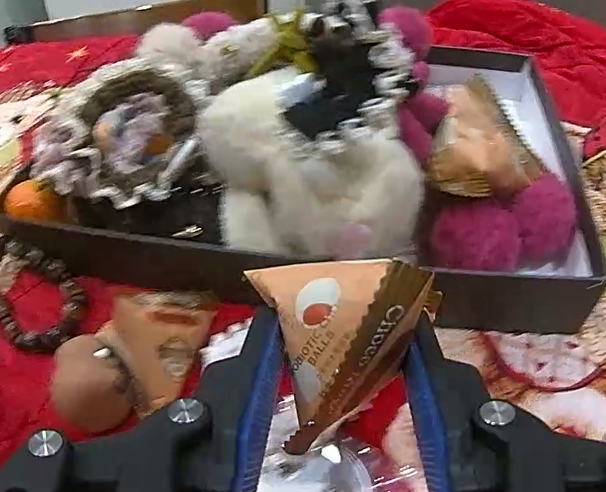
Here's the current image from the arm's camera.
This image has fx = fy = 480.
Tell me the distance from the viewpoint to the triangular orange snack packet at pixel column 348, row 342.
Depth: 10.3 cm.
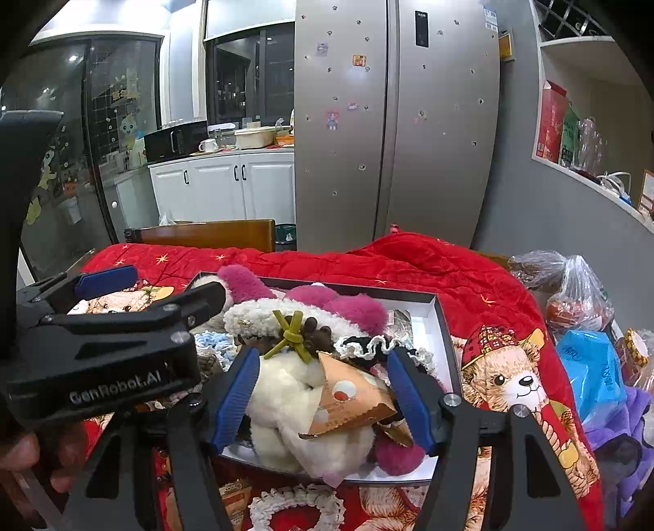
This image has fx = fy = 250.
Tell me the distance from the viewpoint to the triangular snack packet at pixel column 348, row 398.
Depth: 11.2 cm.
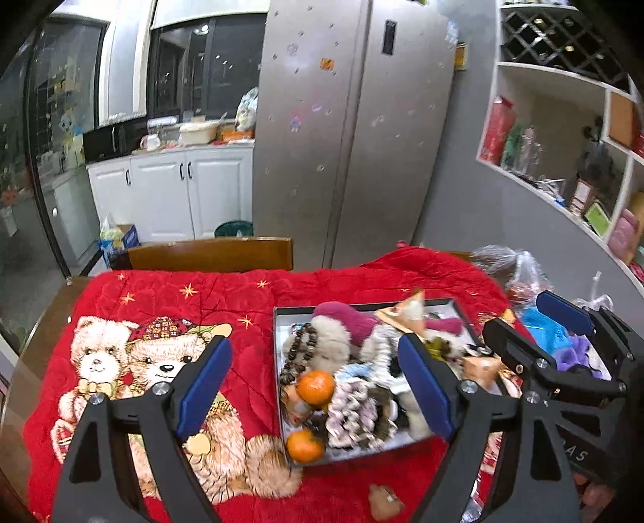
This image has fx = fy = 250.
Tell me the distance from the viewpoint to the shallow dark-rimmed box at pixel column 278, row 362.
Depth: 29.1 cm.
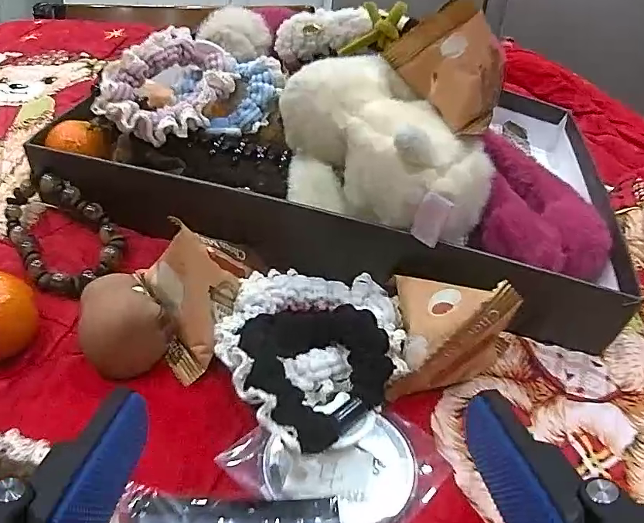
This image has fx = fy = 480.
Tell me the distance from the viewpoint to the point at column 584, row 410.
Depth: 17.5 cm.
